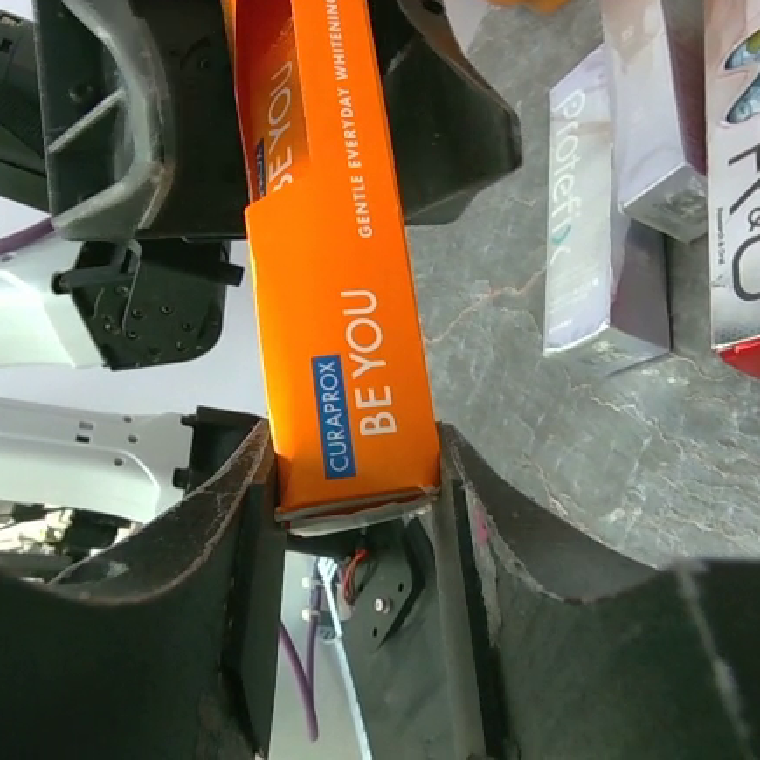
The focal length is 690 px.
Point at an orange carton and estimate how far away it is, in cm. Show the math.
Pixel: (350, 411)
Edge pixels: (248, 229), (401, 212)
Apparent size = √((401 - 248)² + (229 - 212)²) = 154 px
Physical size ≈ 3.0 cm
Depth = focal length · physical size / apparent size = 690 · 3.0 / 154 = 13.4 cm
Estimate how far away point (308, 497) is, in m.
0.12
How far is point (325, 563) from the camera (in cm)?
56.6
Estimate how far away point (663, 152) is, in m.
0.28
